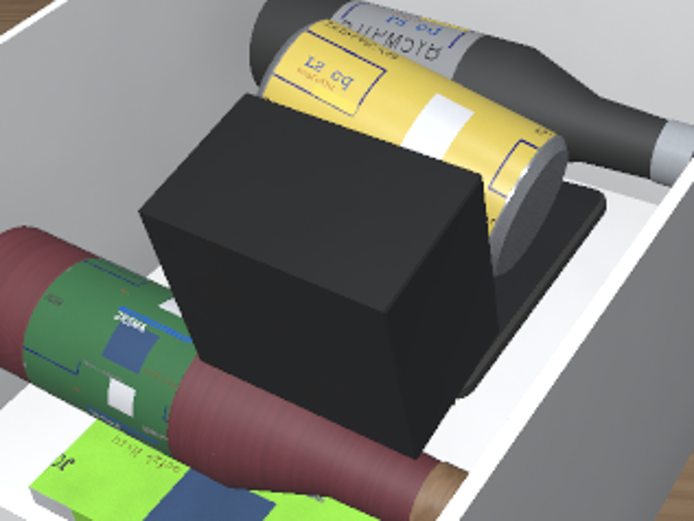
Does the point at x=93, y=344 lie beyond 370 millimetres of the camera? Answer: yes
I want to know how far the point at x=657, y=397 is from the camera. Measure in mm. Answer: ~472 millimetres
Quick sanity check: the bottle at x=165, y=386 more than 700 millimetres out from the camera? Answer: no
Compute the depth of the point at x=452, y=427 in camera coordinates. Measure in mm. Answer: ~575 millimetres
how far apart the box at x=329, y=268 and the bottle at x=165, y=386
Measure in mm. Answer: ~122 millimetres
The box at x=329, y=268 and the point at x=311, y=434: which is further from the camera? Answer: the point at x=311, y=434
